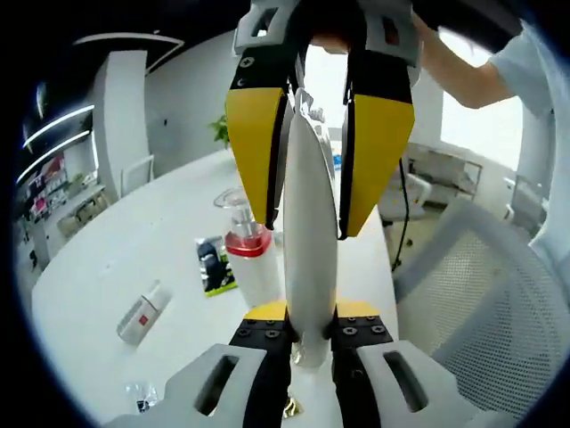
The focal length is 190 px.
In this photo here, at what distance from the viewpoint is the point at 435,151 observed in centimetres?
175.2

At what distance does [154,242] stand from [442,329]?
22.72 inches

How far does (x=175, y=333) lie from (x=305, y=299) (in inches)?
9.31

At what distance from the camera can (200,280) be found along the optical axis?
0.27m

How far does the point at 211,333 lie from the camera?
0.624 feet

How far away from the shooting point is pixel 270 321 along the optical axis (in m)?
0.08

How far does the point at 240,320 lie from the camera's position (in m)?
0.21

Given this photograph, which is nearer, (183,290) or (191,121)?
(183,290)

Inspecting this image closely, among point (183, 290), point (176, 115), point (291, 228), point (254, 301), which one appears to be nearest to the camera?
point (291, 228)

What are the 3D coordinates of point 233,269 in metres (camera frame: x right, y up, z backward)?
(-0.065, -0.046, -0.163)

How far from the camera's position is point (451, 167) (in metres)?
1.72

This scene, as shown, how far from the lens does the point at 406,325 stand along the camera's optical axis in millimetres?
204

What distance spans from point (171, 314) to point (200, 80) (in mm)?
2846

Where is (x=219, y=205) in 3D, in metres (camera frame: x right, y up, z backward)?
(-0.241, 0.041, -0.502)

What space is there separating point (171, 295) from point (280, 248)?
8.53 inches

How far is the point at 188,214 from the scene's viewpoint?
462mm

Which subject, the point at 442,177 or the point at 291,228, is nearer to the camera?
the point at 291,228
